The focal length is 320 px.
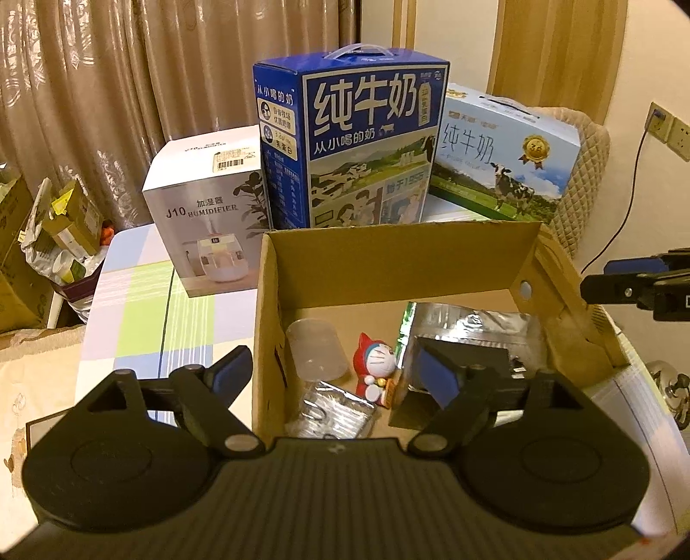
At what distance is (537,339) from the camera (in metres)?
0.314

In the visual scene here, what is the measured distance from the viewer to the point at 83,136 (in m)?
0.973

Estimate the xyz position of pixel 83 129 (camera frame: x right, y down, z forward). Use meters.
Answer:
(-1.079, -0.613, 0.949)

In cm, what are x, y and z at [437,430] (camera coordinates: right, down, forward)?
(2.3, 3.6, 6.4)

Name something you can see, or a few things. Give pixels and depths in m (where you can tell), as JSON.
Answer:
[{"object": "light-blue milk carton", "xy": [505, 159], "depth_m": 0.460}, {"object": "tall dark-blue milk carton", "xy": [354, 142], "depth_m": 0.321}, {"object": "silver foil bag", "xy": [470, 327], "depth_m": 0.328}, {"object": "dark card", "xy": [414, 409], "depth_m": 0.234}, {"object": "clear ribbed packet", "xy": [336, 409]}, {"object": "open cardboard box", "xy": [401, 262], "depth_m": 0.362}]

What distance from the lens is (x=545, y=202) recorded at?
1.496 ft

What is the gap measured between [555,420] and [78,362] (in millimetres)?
906

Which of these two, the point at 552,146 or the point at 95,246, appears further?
the point at 95,246

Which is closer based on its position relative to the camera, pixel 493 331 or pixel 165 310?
pixel 493 331

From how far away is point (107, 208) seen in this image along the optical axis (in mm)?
1240

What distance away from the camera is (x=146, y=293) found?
418 millimetres

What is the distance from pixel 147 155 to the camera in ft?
3.752

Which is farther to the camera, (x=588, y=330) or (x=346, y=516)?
(x=588, y=330)

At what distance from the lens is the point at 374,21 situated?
86.0cm

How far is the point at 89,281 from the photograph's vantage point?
29.22 inches

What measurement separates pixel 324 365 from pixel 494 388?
0.284 metres

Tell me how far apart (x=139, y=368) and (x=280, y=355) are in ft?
0.642

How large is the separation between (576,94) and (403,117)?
2.041 feet
